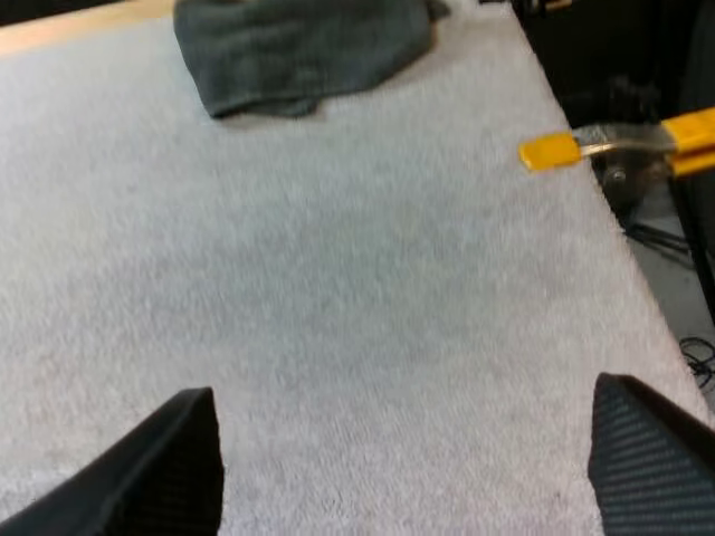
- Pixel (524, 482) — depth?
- about 295 mm
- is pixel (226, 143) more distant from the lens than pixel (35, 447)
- yes
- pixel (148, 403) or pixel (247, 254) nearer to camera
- pixel (148, 403)
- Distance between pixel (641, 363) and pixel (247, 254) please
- about 229 mm
